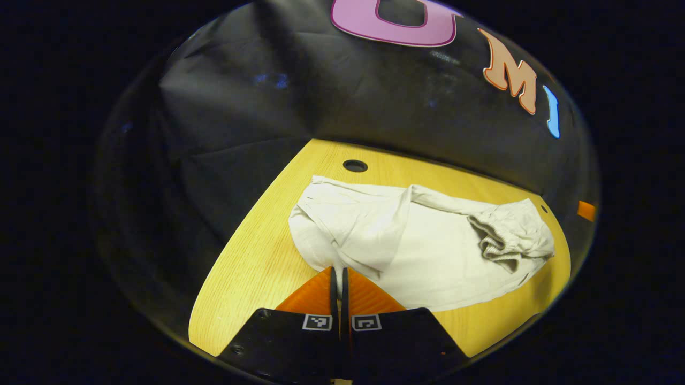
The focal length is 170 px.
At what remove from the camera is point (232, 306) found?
0.374ft

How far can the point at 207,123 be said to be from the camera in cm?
28.4

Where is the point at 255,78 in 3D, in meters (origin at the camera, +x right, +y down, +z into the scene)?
(-0.198, -0.306, 0.265)

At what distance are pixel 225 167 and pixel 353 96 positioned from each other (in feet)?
1.26

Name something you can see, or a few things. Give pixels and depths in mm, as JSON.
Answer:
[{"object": "table", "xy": [251, 267], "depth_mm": 161}, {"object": "trousers", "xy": [423, 251], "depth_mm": 180}]

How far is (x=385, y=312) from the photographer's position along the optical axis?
76 mm

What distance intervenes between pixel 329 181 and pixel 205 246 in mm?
508

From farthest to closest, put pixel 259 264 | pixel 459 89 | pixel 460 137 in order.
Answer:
pixel 460 137, pixel 459 89, pixel 259 264

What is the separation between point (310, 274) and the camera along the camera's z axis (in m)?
0.17

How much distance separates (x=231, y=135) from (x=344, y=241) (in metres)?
0.39

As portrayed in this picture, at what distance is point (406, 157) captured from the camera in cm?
43.3

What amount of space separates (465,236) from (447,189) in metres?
0.17

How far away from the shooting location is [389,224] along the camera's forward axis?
202 millimetres

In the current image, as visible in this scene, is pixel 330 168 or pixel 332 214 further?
pixel 330 168

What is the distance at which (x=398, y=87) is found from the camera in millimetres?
296

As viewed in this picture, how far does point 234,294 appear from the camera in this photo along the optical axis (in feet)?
0.41

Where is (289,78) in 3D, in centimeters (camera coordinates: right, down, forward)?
(-12.2, -30.8, 29.5)
